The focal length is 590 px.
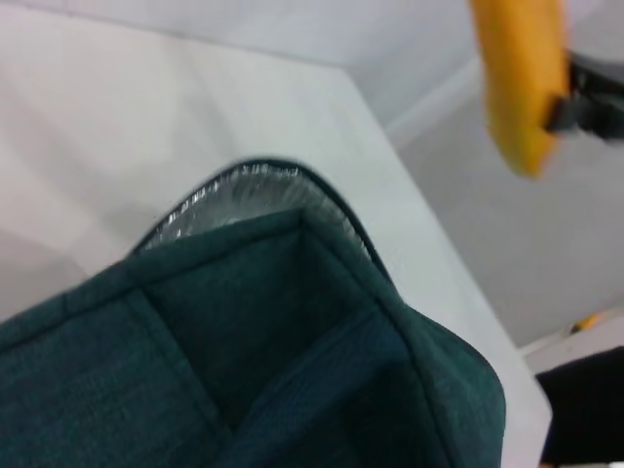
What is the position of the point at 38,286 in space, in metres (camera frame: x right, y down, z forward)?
(-0.139, 0.026, 0.312)

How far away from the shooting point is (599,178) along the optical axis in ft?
4.04

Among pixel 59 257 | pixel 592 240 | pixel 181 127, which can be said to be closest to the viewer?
pixel 59 257

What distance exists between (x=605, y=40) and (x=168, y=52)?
995mm

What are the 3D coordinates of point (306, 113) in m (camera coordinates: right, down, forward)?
(0.001, -0.145, 0.701)

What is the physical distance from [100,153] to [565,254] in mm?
1142

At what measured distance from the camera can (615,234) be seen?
1.25m

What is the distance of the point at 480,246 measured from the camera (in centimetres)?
135.5

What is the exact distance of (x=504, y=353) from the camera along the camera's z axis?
79.4 cm

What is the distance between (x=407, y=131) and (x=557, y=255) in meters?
0.43

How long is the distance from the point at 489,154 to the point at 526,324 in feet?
1.32

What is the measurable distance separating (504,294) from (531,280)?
0.225ft

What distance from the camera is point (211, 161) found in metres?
0.49

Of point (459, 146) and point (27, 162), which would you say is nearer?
point (27, 162)

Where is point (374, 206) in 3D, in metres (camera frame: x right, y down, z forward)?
(0.084, -0.037, 0.718)

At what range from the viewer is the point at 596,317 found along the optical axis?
131.8cm

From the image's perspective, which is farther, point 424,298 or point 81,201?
point 424,298

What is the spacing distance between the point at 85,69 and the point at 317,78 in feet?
1.34

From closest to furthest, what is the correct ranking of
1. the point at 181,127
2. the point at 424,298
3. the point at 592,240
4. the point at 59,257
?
1. the point at 59,257
2. the point at 181,127
3. the point at 424,298
4. the point at 592,240

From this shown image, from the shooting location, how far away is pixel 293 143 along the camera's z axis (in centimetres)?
63.3

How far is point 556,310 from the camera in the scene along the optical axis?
1347 millimetres

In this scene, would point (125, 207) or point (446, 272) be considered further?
point (446, 272)

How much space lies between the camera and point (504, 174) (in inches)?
51.45
